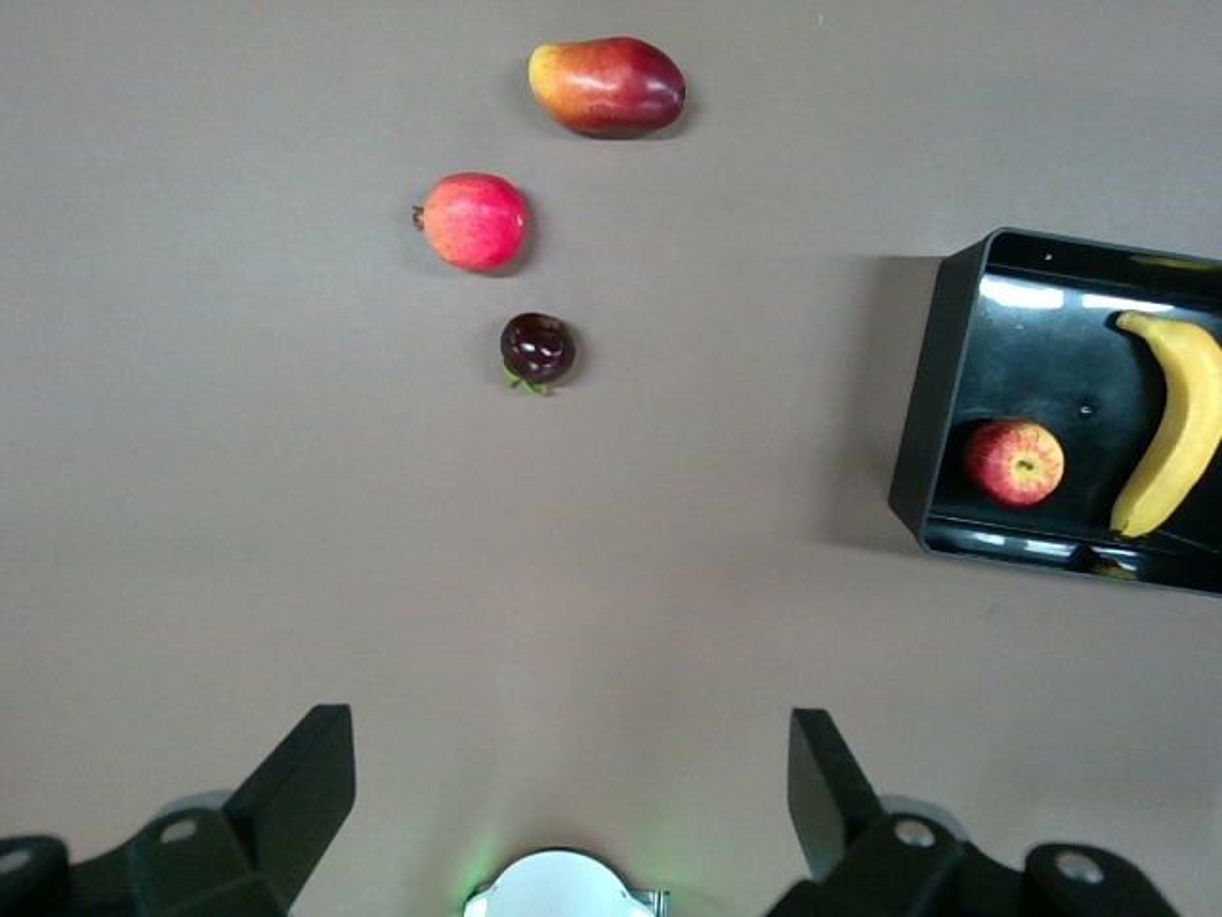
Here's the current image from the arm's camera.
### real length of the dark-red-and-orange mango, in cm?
11.9 cm.

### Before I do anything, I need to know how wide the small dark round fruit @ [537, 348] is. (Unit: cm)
6.0 cm.

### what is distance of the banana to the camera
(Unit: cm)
60.9 cm.

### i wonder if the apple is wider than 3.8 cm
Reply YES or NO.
YES.

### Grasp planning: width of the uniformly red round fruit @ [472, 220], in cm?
7.8 cm.

